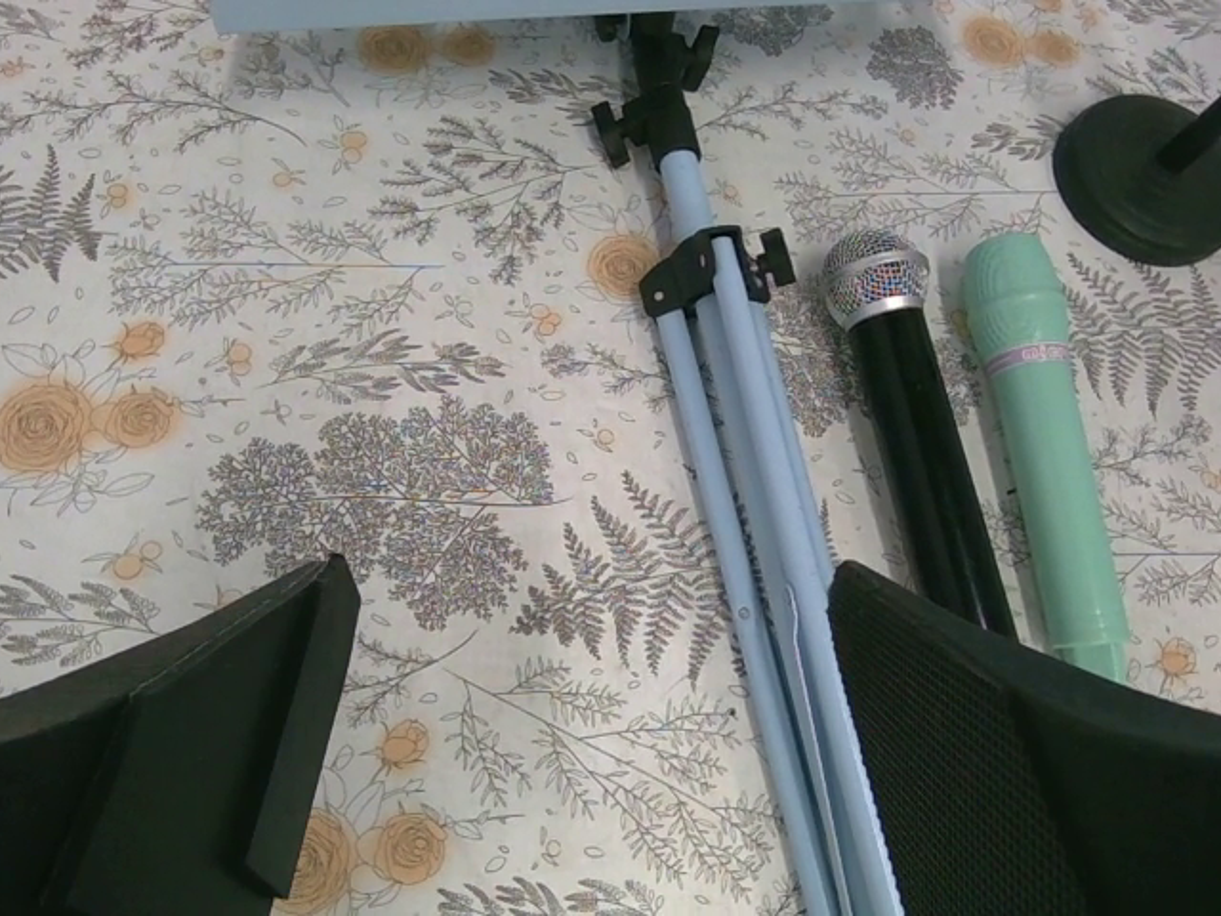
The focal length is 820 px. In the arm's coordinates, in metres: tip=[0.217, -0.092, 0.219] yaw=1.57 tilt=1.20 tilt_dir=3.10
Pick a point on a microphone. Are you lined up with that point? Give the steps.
Microphone: pixel (1014, 287)
Going straight down, the gripper lands at: (534, 670)
Offset right in the image: about 0.225 m
Offset up in the image: about 0.180 m
Image right, in the arm's axes = (cos(yaw), sin(yaw)) = (cos(1.57), sin(1.57)) = (0.001, 1.000)
Image up, in the arm's axes = (-sin(yaw), cos(yaw)) = (-1.000, 0.001)
Move = offset right * image right + offset up * image up = 0.225 * (0.001, 1.000) + 0.180 * (-1.000, 0.001) = (-0.180, 0.225) m
Target = tip + move = (0.217, -0.092) + (-0.180, 0.225) = (0.037, 0.133) m
Distance to move = sqrt((-0.180)^2 + 0.225^2) = 0.288 m
Lined up (within 0.02 m)? 0.288 >= 0.02, so no
